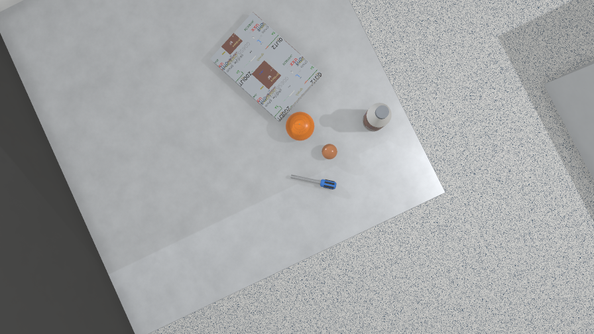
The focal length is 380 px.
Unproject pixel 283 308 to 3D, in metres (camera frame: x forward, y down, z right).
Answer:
(1.643, 0.606, -0.058)

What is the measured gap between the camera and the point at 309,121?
37.62 inches

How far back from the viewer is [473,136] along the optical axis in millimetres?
1635

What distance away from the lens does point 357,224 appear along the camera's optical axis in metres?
1.002

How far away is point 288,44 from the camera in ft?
3.274

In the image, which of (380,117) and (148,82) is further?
(148,82)

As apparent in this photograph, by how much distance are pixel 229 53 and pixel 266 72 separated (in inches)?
4.35

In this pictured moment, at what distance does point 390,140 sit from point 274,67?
35.9 centimetres

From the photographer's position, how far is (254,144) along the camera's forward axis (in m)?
1.020

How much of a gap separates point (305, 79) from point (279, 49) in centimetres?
10.4

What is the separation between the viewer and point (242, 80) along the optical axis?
999 mm

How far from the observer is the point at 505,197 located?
1.621 m

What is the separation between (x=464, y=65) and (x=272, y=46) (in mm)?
1022

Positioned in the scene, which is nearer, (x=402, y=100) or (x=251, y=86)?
(x=251, y=86)

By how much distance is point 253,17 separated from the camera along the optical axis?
3.292 ft

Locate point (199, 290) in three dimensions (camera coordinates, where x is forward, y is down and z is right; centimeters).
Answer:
(101.3, 32.7, -25.8)

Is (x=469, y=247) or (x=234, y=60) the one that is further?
(x=469, y=247)
